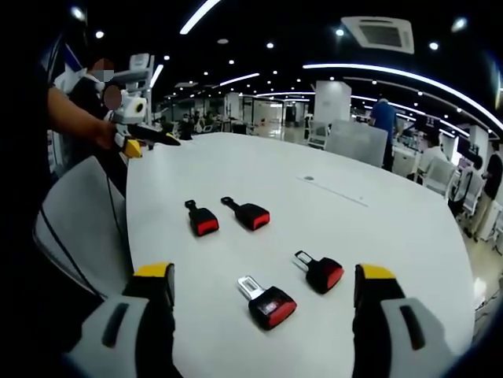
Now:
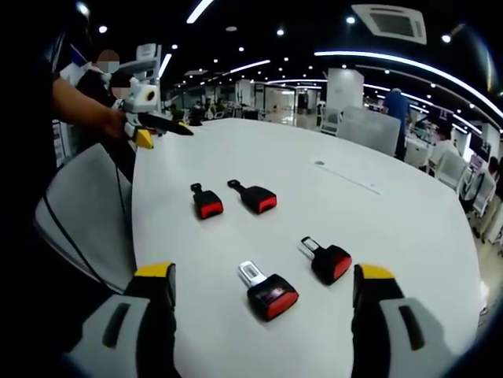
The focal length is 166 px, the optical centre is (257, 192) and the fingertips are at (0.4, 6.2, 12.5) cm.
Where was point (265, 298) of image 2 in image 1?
[265, 309]
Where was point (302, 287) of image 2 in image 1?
[299, 297]
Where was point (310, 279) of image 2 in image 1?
[305, 289]
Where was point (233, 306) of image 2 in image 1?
[234, 318]
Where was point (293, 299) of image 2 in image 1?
[292, 308]
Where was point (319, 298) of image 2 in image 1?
[315, 306]
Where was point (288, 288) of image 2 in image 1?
[287, 298]
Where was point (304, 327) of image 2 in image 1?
[303, 334]
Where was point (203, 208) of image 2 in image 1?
[199, 225]
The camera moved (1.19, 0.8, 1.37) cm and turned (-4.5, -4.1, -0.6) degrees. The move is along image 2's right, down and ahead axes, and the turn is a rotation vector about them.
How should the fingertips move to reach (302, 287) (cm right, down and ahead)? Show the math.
Match in image 1: (299, 297)
Lens distortion: too large to triangulate
Estimated depth: about 19.2 cm
Right of the camera: about 6.1 cm
Down from the camera: about 12.8 cm
From the fingertips = (right, down, depth) - fingertips = (6.1, 12.8, 19.2) - (0.4, 6.2, 12.5) = (5.7, 6.6, 6.7) cm
Between the fingers? no
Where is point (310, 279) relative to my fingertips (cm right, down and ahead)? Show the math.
Match in image 1: (305, 289)
Lens distortion: too large to triangulate
Estimated depth: about 20.3 cm
Right of the camera: about 7.4 cm
Down from the camera: about 12.1 cm
From the fingertips = (right, down, depth) - fingertips = (7.4, 12.1, 20.3) - (0.4, 6.2, 12.5) = (7.0, 5.9, 7.8) cm
Between the fingers? no
